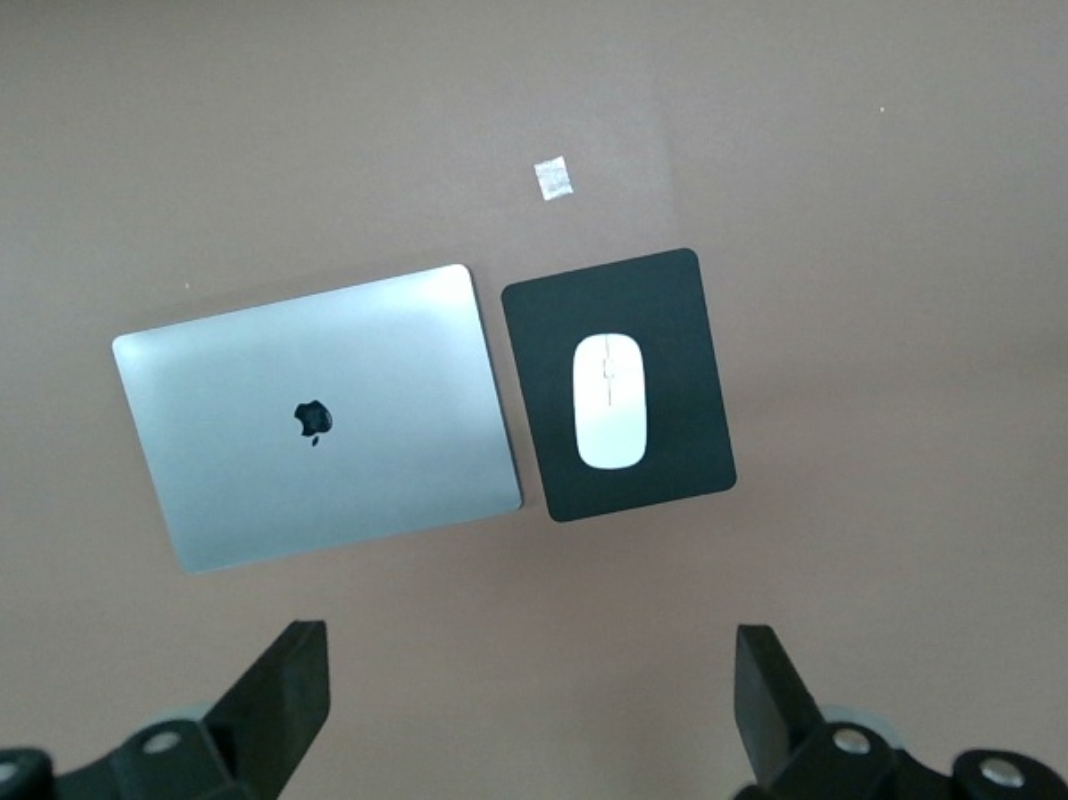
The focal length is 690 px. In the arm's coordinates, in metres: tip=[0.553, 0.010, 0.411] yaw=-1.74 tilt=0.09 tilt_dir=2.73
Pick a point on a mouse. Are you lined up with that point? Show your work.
Mouse: pixel (609, 384)
Where the gripper would land: (575, 366)
Error right in the image ≈ 0.029 m
Error up in the image ≈ -0.013 m
Image right, in the arm's axes = (cos(yaw), sin(yaw)) = (cos(-1.74), sin(-1.74)) = (-0.168, -0.986)
Image up, in the arm's axes = (-sin(yaw), cos(yaw)) = (0.986, -0.168)
Move = error right × image right + error up × image up = 0.029 × (-0.168, -0.986) + (-0.013) × (0.986, -0.168) = (-0.018, -0.026) m
New position = tip + move = (0.553, 0.010) + (-0.018, -0.026) = (0.535, -0.016) m
Length of the move = √((-0.018)² + (-0.026)²) = 0.032 m
Lined up (within 0.02 m)? 0.032 ≥ 0.02, so no
